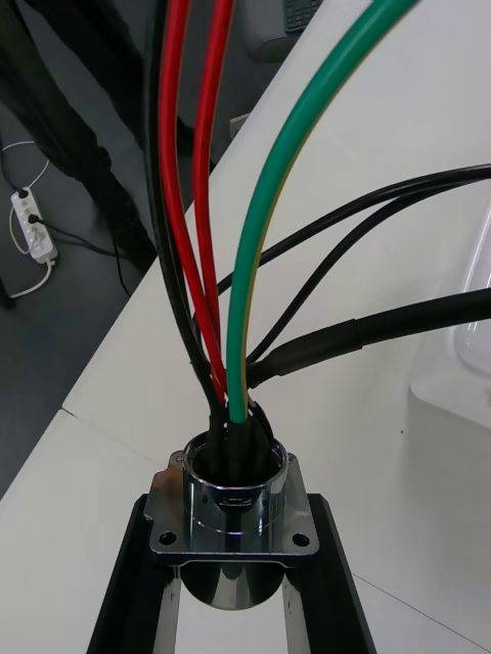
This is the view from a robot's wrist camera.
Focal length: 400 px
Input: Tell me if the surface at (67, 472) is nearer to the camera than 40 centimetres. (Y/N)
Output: Y
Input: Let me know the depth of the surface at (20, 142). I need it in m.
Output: About 1.478 metres.
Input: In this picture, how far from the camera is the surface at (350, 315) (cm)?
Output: It's 34.8 centimetres away.
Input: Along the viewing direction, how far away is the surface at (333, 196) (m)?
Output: Its depth is about 0.398 metres.
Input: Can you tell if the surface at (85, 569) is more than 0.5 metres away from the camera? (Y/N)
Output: N
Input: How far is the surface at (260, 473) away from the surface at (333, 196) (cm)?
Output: That's roughly 35.6 centimetres.
